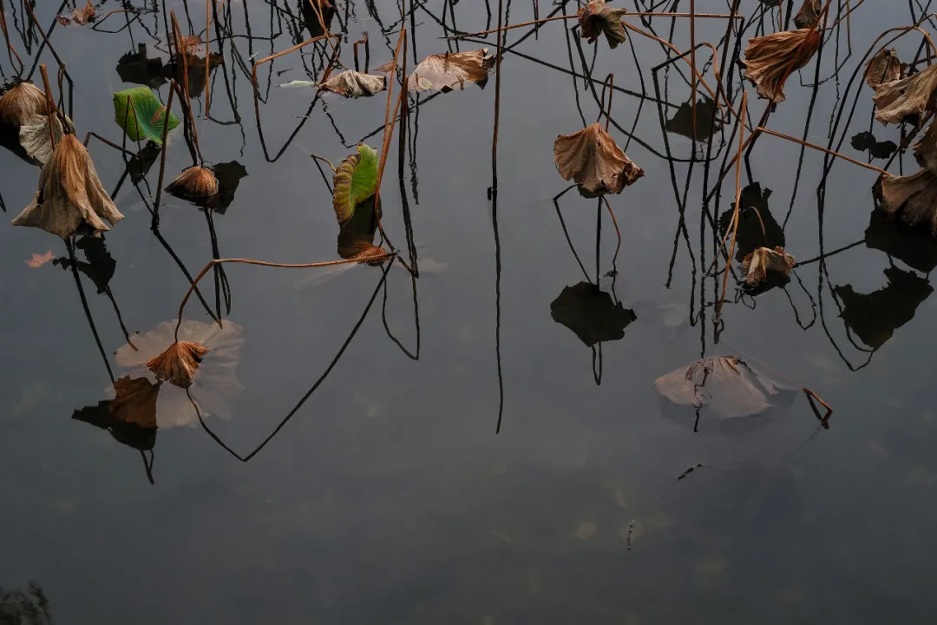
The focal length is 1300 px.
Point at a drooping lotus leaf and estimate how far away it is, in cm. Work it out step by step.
Pixel: (594, 161)
Endpoints: (554, 141), (635, 180)
Apparent size = √((635 − 554)² + (180 − 141)²) = 90 px
Real size ≈ 20.8 cm
Depth = focal length × real size / apparent size = 1300 × 20.8 / 90 = 300.4 cm
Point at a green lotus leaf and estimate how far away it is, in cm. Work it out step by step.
Pixel: (354, 181)
Endpoints: (338, 222), (370, 146)
Apparent size = √((370 − 338)² + (222 − 146)²) = 82 px
Real size ≈ 19.5 cm
Depth = focal length × real size / apparent size = 1300 × 19.5 / 82 = 309.1 cm
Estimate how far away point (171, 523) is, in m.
2.551
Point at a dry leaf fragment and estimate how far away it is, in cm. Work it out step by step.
Pixel: (70, 195)
Endpoints: (68, 236), (70, 134)
Apparent size = √((70 − 68)² + (236 − 134)²) = 102 px
Real size ≈ 22.5 cm
Depth = focal length × real size / apparent size = 1300 × 22.5 / 102 = 286.8 cm
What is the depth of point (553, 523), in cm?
252.9
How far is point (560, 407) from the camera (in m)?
2.721
